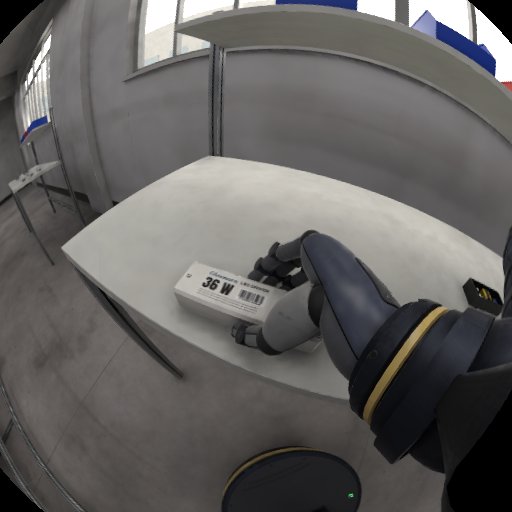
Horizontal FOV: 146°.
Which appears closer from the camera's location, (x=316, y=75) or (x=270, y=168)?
(x=270, y=168)

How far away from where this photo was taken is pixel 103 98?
104.9 cm

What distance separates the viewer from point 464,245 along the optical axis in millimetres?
358

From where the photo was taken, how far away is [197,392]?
0.825 metres

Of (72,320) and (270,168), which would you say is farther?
(72,320)

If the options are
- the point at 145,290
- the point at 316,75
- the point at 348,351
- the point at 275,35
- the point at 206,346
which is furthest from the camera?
the point at 316,75

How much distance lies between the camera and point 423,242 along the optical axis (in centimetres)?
33.7

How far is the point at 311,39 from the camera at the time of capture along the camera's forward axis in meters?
0.270

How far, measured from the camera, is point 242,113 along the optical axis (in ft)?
3.010

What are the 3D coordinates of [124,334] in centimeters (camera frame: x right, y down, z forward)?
(-82.2, 49.1, 99.8)

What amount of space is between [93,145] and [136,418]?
240.3 centimetres

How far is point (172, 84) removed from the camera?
2.898 feet

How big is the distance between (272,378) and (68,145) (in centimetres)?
349.8

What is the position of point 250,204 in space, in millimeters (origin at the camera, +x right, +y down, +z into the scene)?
(-11, -100, 378)

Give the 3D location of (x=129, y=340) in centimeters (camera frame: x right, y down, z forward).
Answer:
(-77.1, 51.5, 97.6)

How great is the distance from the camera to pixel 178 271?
0.243 meters

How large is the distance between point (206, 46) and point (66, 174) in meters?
14.539

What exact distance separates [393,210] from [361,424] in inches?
41.80

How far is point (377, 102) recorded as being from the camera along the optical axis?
0.624 metres

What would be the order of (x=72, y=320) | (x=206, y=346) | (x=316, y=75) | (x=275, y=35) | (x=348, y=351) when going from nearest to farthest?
1. (x=348, y=351)
2. (x=206, y=346)
3. (x=275, y=35)
4. (x=316, y=75)
5. (x=72, y=320)

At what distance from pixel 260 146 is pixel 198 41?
619.21 inches

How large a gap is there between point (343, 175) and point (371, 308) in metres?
1.070

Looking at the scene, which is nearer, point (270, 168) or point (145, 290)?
point (145, 290)
